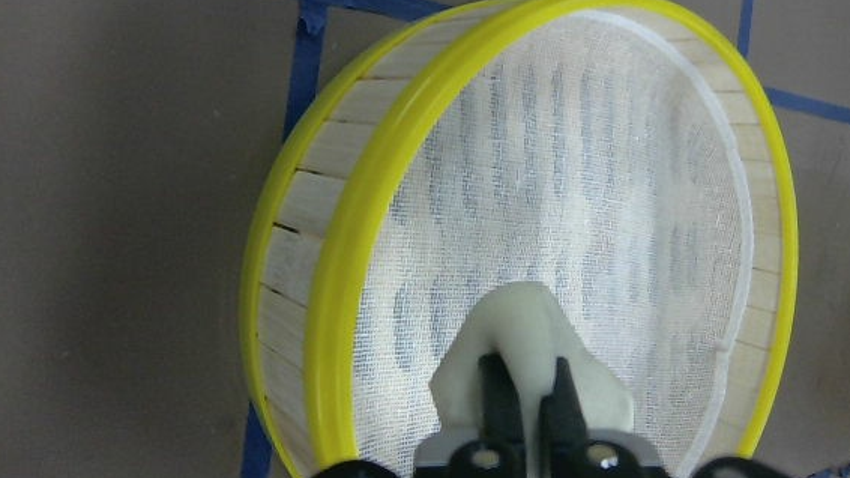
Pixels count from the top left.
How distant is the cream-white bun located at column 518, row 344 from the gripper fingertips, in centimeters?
1.7 centimeters.

